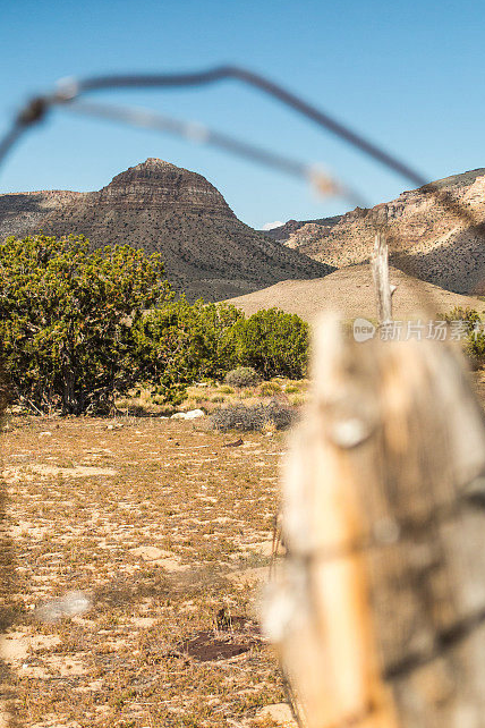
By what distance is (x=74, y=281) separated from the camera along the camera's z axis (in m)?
25.2

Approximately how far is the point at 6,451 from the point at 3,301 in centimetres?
759

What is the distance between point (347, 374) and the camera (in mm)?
784

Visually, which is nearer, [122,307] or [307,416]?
[307,416]

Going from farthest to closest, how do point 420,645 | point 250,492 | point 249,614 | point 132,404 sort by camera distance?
point 132,404, point 250,492, point 249,614, point 420,645

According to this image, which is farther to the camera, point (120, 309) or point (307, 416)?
point (120, 309)

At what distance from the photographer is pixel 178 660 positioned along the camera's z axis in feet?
24.2

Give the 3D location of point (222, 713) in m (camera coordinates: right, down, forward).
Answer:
(-0.18, 3.10, 6.31)

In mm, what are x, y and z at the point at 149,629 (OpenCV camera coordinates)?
(-1076, 3047, 8099)

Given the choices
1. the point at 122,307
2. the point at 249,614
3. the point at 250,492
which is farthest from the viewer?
the point at 122,307

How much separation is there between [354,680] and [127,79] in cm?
74

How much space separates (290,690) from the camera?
150 cm

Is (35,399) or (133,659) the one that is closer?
(133,659)

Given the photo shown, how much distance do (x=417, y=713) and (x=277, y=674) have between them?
22.7 ft

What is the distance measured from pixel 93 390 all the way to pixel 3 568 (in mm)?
17931

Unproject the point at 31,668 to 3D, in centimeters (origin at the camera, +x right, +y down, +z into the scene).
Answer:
(-213, 306, 709)

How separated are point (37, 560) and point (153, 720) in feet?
15.6

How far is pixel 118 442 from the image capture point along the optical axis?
2114 cm

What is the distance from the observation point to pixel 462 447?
77 cm

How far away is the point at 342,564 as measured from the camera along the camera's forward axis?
30.3 inches

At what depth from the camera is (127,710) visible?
6378mm

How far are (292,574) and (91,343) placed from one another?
85.1ft

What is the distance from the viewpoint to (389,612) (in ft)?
2.48
